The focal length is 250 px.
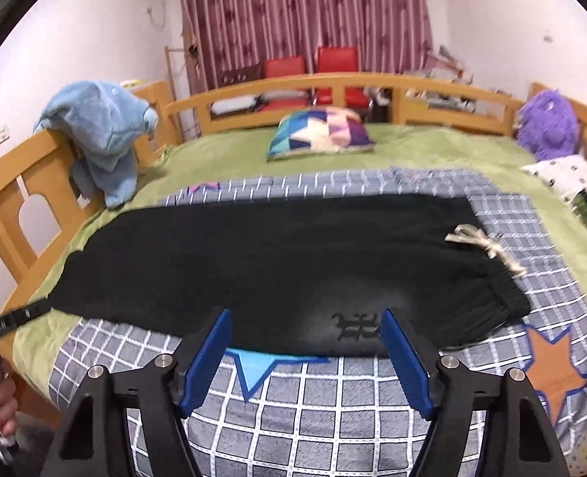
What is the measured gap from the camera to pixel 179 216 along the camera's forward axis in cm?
56.9

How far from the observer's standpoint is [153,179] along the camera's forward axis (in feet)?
2.923

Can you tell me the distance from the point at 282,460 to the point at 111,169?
37.17 inches

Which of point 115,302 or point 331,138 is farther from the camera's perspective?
point 331,138

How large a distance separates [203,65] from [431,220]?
2.597 metres

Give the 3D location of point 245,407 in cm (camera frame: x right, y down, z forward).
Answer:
(-5.7, 19.1, 23.7)

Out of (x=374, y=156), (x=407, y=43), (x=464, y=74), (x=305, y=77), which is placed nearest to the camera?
(x=374, y=156)

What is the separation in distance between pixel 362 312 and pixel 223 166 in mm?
726

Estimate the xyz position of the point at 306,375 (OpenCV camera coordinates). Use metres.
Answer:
(0.014, 0.160, 0.265)

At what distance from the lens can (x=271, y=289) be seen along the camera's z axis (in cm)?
36.1

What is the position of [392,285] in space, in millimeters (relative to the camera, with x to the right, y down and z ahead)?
(139, 66, 335)

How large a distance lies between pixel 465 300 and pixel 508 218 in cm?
30.4

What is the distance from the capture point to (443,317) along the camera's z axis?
28.1 centimetres

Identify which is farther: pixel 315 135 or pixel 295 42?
pixel 295 42

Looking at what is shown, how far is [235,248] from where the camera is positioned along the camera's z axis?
44.8 centimetres

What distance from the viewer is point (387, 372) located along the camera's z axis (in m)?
0.254

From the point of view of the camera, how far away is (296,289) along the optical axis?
35.6cm

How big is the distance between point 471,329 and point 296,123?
83.1 centimetres

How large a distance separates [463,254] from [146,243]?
625 millimetres

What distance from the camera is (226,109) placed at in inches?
71.21

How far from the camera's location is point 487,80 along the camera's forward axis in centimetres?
120.3

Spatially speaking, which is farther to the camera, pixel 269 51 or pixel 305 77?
pixel 269 51

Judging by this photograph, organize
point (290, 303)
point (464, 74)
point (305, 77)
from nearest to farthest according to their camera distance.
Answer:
point (290, 303) → point (305, 77) → point (464, 74)
